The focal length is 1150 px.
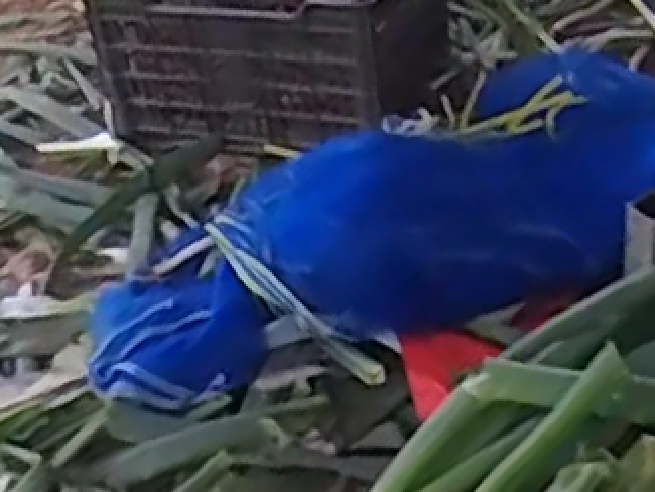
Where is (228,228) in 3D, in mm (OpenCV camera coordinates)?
(-117, -21, 1400)

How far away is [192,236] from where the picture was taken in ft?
5.083

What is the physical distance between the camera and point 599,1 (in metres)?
2.069

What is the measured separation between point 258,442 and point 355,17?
63.2 cm

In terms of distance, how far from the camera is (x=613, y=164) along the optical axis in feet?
5.034

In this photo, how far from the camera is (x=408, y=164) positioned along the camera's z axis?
1437 millimetres

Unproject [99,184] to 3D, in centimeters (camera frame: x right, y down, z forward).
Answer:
(-32.1, -8.8, 168.0)

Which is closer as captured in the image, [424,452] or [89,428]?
[424,452]

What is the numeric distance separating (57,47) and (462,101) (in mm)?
820

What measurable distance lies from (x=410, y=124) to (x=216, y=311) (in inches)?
15.78

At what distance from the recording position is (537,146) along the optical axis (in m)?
1.527

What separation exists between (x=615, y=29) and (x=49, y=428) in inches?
46.32

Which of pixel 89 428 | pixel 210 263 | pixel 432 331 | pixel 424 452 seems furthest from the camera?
pixel 210 263

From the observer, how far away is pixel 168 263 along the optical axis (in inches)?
58.31

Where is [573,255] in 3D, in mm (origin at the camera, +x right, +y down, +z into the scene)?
(320, 12, 1474)

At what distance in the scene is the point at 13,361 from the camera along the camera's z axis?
1383mm

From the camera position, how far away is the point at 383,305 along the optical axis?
1323 mm

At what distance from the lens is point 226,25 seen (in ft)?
5.345

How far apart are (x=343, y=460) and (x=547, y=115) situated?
0.598 meters

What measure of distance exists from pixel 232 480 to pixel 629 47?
3.701 feet

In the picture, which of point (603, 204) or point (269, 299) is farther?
point (603, 204)

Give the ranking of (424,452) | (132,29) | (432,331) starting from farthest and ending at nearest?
(132,29) > (432,331) > (424,452)

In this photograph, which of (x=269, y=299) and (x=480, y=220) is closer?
(x=269, y=299)
